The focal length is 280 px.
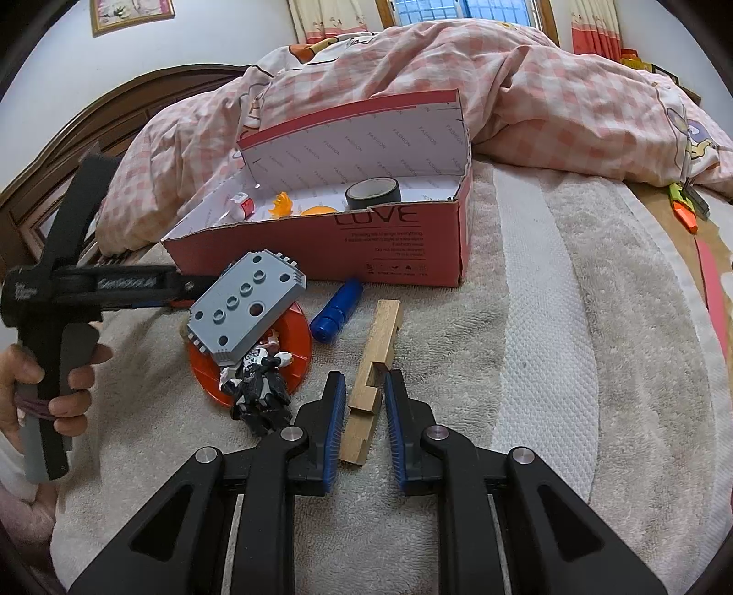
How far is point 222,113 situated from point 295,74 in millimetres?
133

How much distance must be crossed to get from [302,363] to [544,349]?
0.381 ft

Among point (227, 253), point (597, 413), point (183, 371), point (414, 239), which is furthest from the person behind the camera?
point (227, 253)

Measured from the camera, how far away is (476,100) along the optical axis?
0.665 ft

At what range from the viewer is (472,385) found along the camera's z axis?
110 mm

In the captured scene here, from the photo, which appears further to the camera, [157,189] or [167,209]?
[167,209]

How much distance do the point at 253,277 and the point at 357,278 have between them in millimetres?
63

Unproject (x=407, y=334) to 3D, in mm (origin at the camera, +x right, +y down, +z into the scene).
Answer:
(20, 13, 137)

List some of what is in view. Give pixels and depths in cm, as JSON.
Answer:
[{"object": "pink checked quilt", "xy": [550, 100], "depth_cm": 16.6}, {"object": "notched wooden block", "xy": [367, 393], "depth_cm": 11.0}, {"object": "red disc", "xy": [298, 339], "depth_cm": 13.7}, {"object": "grey studded plate", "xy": [247, 307], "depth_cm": 12.9}, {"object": "blue cylinder", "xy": [336, 311], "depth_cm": 14.3}]

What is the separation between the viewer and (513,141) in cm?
22.9

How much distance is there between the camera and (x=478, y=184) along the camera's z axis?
225 mm

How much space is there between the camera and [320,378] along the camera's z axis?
0.135 metres

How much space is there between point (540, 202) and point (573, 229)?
0.148 feet

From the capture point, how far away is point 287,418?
0.111 m

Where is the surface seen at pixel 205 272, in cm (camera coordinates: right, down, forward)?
(-15.1, -3.3, 23.1)

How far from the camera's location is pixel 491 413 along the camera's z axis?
101mm

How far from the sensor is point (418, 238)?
0.136 m

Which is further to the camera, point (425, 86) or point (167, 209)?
point (167, 209)
